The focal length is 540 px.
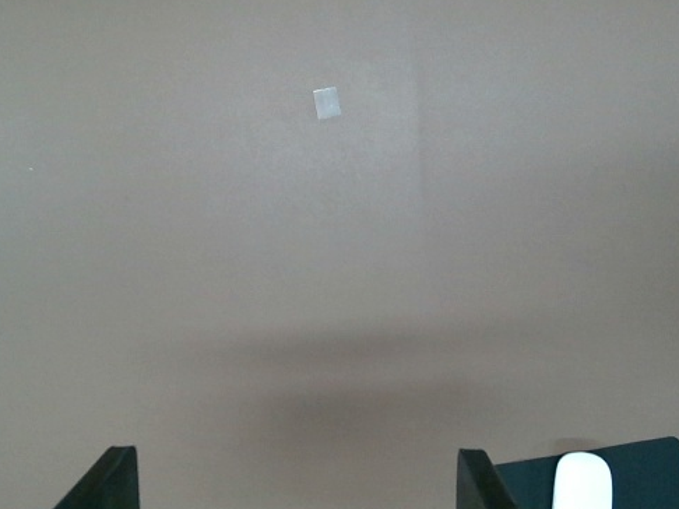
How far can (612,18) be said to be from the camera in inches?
21.10

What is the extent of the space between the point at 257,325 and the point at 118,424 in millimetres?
199

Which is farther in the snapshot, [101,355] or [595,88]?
[101,355]

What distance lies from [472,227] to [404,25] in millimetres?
216

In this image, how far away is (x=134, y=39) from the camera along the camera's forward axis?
22.13 inches

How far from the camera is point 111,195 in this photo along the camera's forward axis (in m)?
0.579

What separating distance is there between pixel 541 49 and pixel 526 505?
47.3 cm

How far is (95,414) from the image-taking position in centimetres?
60.3

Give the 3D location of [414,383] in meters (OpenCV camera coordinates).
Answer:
(0.080, 0.138, 0.580)

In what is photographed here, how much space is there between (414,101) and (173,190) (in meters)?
0.269

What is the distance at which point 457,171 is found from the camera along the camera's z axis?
0.558 m

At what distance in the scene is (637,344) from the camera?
0.564m

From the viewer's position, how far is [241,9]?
553 millimetres

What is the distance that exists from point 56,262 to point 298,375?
11.55 inches

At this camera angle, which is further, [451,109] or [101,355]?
[101,355]

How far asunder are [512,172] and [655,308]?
205 millimetres

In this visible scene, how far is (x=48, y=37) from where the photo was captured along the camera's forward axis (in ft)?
1.858

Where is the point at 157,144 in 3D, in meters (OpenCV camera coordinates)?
(-0.194, -0.116, 0.572)

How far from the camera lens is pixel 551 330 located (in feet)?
1.862

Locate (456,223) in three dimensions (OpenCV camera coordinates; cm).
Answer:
(12.1, -3.2, 56.3)
